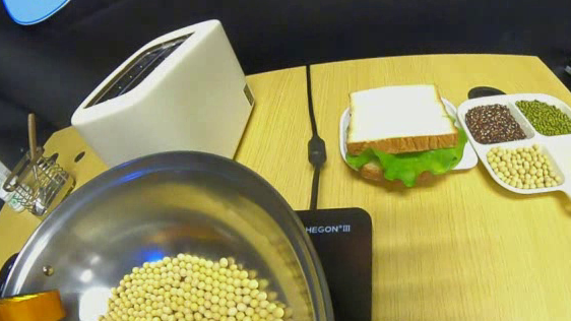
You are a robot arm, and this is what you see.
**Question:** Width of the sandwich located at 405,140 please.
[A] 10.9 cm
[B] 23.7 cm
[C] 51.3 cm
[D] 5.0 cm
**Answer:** [A] 10.9 cm

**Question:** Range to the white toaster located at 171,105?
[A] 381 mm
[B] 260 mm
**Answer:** [B] 260 mm

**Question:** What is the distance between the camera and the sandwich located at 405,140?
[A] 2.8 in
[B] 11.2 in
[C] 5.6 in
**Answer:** [B] 11.2 in

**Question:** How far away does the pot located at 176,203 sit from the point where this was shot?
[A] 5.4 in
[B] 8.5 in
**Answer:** [B] 8.5 in

